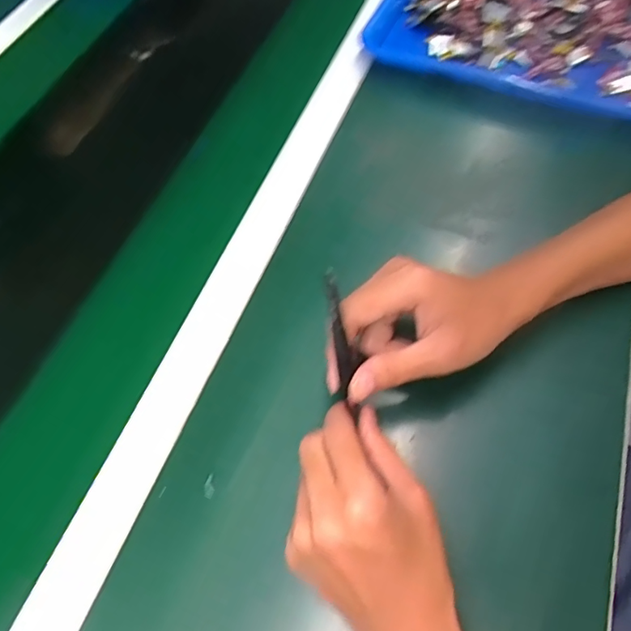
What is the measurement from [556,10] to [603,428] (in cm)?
45.4

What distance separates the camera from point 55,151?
110.9 cm

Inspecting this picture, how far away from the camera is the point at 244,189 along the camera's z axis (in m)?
1.203

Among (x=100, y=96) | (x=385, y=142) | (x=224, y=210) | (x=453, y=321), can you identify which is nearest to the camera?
(x=453, y=321)

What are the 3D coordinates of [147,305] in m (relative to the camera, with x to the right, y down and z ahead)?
(-0.443, -0.030, 1.366)

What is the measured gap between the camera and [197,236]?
51.32 inches

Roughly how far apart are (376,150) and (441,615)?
0.388 m

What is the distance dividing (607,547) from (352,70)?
1.590 feet

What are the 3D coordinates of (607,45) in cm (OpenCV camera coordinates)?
(30.8, -28.6, 50.3)

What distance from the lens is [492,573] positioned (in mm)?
330

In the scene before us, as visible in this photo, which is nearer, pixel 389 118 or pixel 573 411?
pixel 573 411

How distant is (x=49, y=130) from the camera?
42.06 inches

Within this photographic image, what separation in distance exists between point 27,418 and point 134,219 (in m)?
0.508

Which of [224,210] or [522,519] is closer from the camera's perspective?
[522,519]

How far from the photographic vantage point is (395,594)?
27.2cm

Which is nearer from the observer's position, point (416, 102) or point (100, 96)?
point (416, 102)

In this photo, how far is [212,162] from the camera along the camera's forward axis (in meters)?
1.157

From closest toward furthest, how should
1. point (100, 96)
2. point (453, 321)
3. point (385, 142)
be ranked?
point (453, 321) < point (385, 142) < point (100, 96)

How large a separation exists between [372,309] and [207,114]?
2.941 feet

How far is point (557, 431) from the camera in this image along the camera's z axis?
34.6 cm

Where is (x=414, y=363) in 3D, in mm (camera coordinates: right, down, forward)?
(62, 29, 318)

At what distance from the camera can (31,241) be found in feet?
4.036

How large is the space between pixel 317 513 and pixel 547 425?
0.576ft
